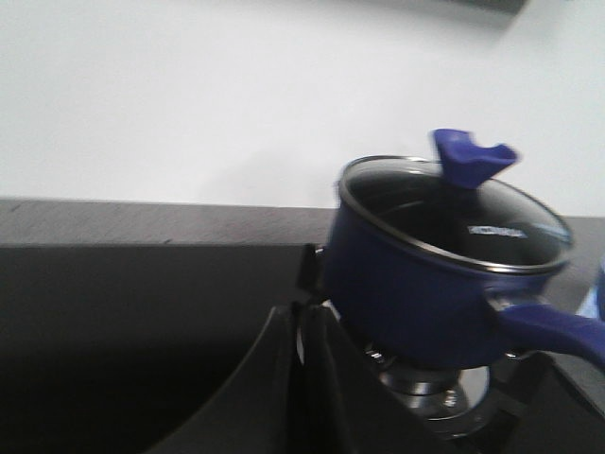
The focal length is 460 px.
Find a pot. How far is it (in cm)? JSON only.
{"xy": [441, 259], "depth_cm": 26.7}
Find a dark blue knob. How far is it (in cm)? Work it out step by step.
Position in the image: (469, 165)
Opposite edges: (461, 186), (475, 144)
Size in the image = √((475 - 461)² + (186 - 144)²) = 44 px
Physical size ≈ 3.2 cm
Depth = focal length · physical size / size in the image = 460 · 3.2 / 44 = 33.5 cm
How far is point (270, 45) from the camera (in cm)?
51.4
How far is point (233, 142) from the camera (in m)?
0.558
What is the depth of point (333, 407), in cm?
7.4
